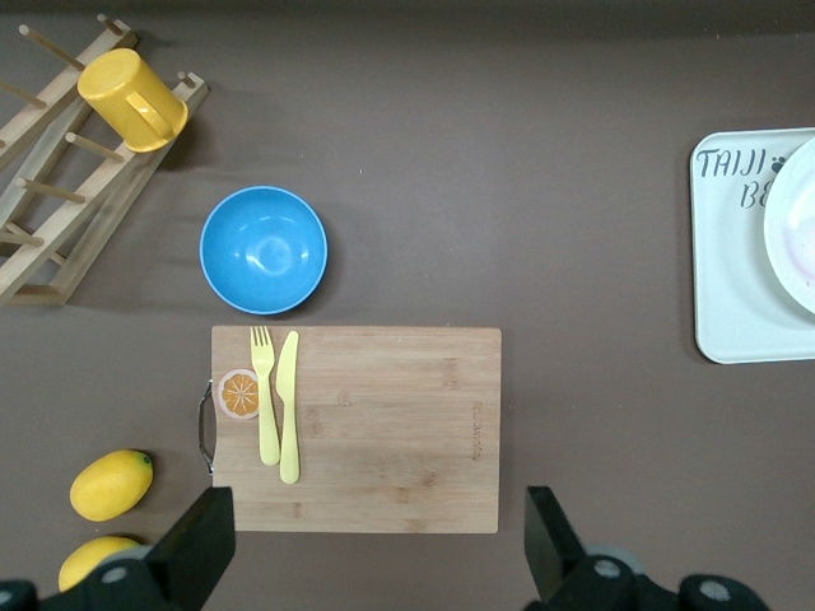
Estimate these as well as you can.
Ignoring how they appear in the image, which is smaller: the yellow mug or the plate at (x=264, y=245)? yellow mug
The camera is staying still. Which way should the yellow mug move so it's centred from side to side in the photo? right
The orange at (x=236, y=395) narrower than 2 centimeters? nope
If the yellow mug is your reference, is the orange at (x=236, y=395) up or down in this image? down
